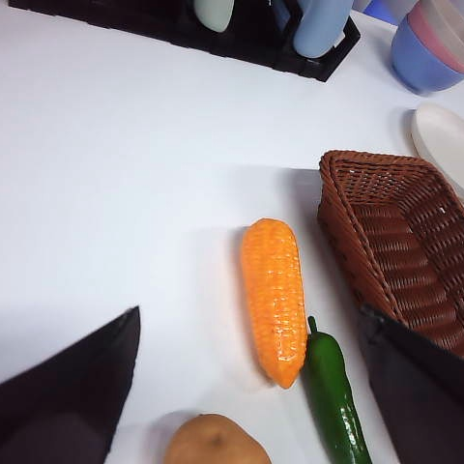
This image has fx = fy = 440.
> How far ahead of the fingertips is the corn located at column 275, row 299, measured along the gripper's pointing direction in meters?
About 0.167 m.
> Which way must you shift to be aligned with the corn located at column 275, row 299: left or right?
Right.
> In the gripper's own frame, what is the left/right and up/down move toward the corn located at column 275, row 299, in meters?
Right by 0.018 m, then down by 0.086 m.
